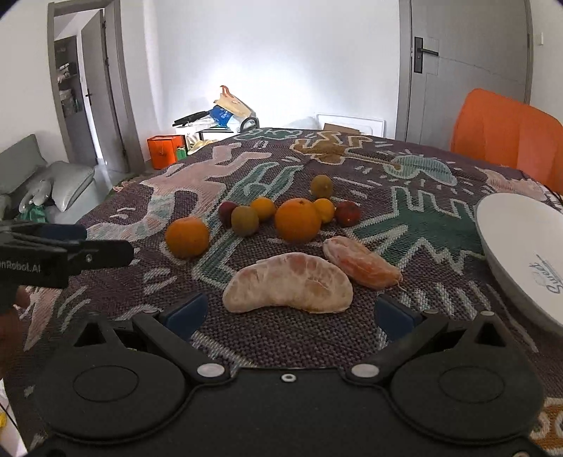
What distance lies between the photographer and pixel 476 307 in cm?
15.3

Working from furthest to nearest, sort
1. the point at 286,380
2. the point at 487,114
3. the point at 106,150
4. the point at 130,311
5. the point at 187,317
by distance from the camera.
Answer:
the point at 106,150 → the point at 487,114 → the point at 130,311 → the point at 187,317 → the point at 286,380

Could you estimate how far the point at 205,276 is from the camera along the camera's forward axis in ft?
0.662

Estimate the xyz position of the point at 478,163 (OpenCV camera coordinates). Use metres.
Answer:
(0.355, -0.129, 0.386)

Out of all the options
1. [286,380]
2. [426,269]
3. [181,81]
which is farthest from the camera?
[181,81]

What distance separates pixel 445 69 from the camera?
3.689ft

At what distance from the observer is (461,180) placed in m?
0.322

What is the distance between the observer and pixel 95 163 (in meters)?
2.872

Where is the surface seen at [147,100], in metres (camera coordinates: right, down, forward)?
(-1.435, -1.341, 2.132)

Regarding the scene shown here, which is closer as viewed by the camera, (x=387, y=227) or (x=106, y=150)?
(x=387, y=227)

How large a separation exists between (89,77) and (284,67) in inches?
93.79

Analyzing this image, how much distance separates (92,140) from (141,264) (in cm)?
382.1

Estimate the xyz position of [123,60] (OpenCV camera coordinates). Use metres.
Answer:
(-1.591, -1.657, 1.737)

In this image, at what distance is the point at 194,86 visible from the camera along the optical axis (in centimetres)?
191.8

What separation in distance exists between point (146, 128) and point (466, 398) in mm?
2918

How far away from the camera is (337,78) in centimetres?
146.7

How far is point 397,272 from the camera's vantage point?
181 millimetres

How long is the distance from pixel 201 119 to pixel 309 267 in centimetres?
200.9

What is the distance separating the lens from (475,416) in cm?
3.2

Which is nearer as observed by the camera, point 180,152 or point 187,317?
point 187,317

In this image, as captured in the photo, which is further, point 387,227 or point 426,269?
point 387,227

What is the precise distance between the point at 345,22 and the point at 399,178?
1529mm

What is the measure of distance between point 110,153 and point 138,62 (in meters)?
1.154
